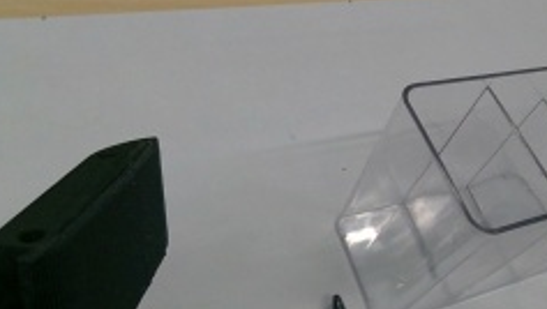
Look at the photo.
From the camera's point of view, how much farther is point (291,217) than the box @ (485,185)? Report lengths in centimetres.
4.1 cm
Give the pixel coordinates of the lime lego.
No lime lego in view
